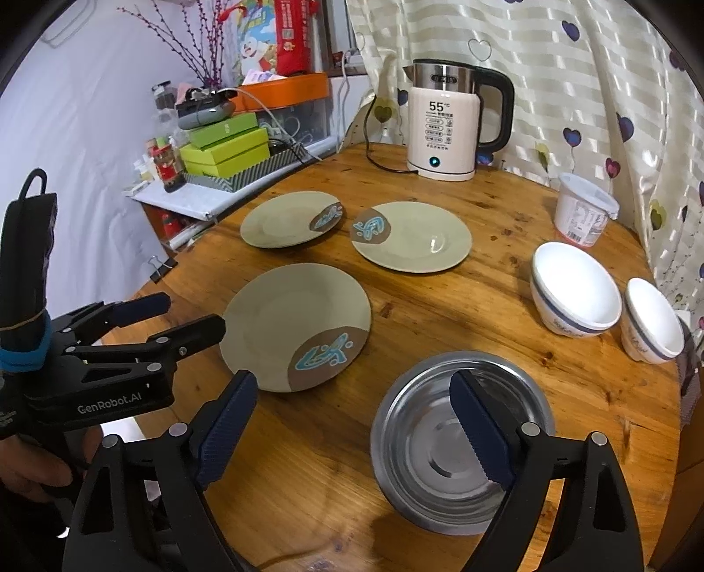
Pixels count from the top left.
Quick one: the point at (342, 245) nearer the lens than the big white bowl at pixel (574, 295)? Answer yes or no.
No.

If you stretched a string from the point at (306, 69) straight to the big white bowl at pixel (574, 295), how long would it be, in centimeters? Round it.
Roughly 80 centimetres.

Ranking the point at (270, 348) and the point at (320, 483) by distance from the camera, which comes out farther?
That's the point at (270, 348).

The point at (306, 69) — depth, in centimeters? Round it.
Roughly 54 centimetres from the viewpoint.

hey which is further back, the point at (364, 110) or the point at (327, 467)
My answer is the point at (364, 110).

Distance of the point at (174, 291) from the lens, in centimeters? Round it.
Its depth is about 32 centimetres.

What's the 3D distance the point at (327, 467) to the point at (364, 110), in centimeters? Round it.
Somewhere around 67 centimetres.

